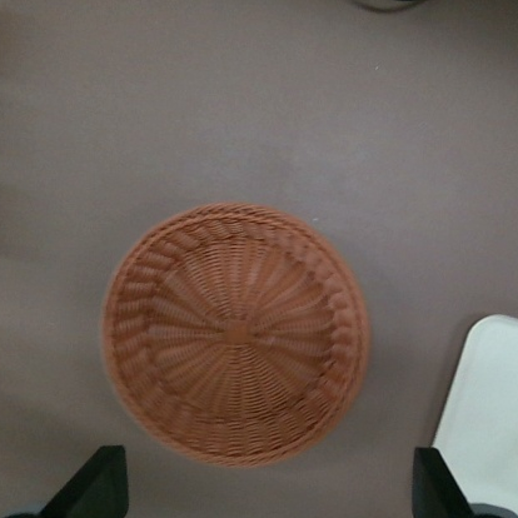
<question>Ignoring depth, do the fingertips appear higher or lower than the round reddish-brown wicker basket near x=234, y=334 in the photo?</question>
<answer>lower</answer>
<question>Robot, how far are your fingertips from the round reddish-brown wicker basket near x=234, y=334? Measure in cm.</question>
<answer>41.4</answer>
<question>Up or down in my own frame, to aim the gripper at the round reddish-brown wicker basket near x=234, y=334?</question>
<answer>down</answer>
